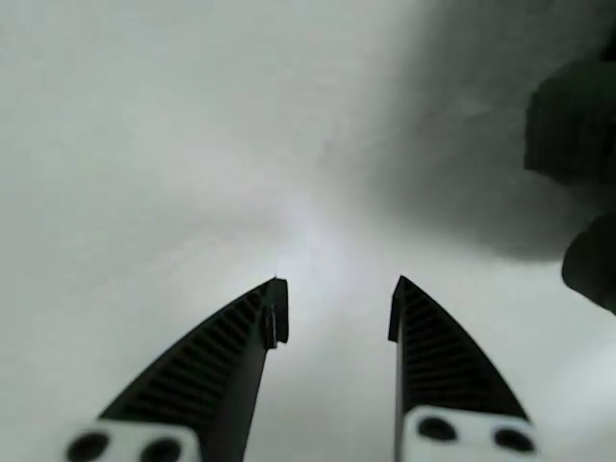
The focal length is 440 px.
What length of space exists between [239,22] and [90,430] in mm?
116

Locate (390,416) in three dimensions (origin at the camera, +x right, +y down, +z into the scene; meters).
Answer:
(0.041, 0.084, 0.194)

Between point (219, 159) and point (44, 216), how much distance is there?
0.072 meters

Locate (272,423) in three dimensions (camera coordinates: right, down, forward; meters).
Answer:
(-0.012, 0.090, 0.199)

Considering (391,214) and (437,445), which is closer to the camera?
(437,445)

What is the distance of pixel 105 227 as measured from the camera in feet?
0.547

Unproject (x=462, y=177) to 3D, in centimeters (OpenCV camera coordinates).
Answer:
(5.8, -1.7, 15.5)

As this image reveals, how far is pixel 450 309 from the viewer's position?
0.581ft

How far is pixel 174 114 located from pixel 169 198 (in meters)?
0.031

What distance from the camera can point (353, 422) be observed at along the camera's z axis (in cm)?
19.7

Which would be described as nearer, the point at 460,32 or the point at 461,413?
the point at 461,413

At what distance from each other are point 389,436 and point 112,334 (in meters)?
0.130

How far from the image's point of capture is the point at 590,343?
0.183 m

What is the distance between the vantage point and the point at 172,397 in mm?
84

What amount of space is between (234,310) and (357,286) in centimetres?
7.0

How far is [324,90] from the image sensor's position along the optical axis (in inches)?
5.65

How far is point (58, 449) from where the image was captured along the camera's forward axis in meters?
0.070

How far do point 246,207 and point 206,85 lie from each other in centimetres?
4.4

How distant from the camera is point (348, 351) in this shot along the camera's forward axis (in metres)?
0.183

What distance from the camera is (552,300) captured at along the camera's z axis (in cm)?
17.5

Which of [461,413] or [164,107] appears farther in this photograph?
[164,107]
